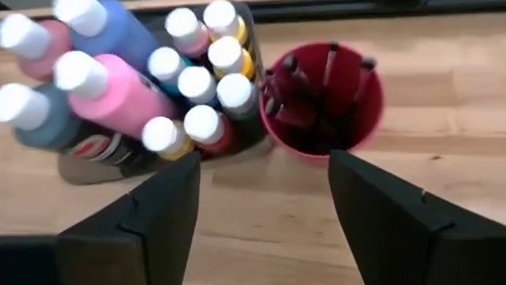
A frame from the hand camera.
- tool tip to the red cup at (x=327, y=107), distance please
- 16.0 cm.
